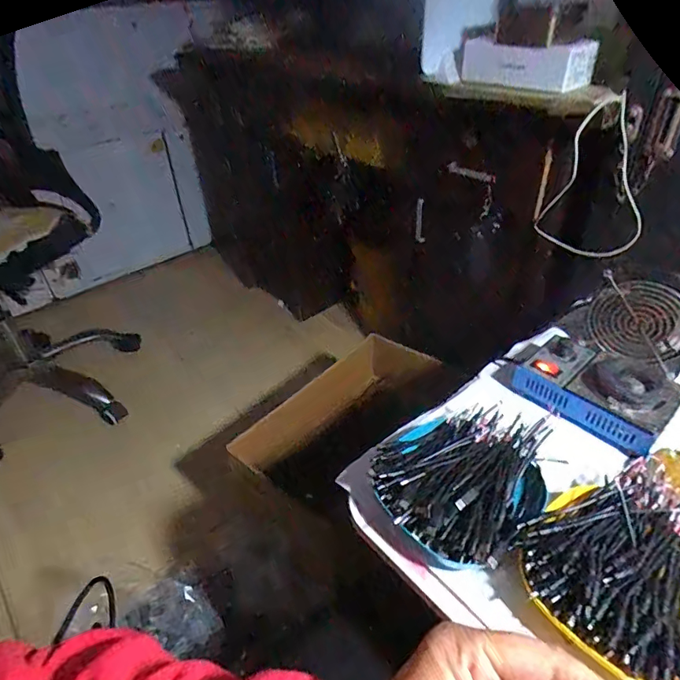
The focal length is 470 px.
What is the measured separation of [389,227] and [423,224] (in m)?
0.23

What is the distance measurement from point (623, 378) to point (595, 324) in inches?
4.75

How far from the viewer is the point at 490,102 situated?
30.45 inches

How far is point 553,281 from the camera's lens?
3.035 ft

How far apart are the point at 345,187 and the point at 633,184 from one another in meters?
0.59

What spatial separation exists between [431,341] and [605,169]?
51.0cm

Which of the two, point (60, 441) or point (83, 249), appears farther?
point (60, 441)

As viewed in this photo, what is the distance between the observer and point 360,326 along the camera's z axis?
157.4cm

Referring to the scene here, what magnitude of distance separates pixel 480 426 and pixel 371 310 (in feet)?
3.57

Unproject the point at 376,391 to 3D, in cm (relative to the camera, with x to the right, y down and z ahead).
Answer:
(8.6, 12.1, 111.4)

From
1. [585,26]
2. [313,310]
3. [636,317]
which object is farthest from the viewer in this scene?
[313,310]

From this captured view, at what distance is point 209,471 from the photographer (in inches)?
46.48

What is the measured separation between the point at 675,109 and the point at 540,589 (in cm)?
61.0

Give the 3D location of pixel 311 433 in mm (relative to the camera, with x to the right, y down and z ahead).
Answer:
(-69, 225, 1147)

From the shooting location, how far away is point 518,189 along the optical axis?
841mm

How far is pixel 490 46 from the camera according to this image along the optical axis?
28.26 inches

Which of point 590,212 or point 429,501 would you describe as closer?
point 429,501

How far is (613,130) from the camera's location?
650 millimetres

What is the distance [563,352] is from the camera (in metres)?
0.55

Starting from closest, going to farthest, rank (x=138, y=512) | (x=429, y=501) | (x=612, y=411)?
(x=429, y=501) < (x=612, y=411) < (x=138, y=512)

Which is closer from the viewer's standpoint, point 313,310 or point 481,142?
point 481,142

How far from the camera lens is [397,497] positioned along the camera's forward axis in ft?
1.35

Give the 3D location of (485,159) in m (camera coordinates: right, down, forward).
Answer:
(0.255, -0.316, 0.829)
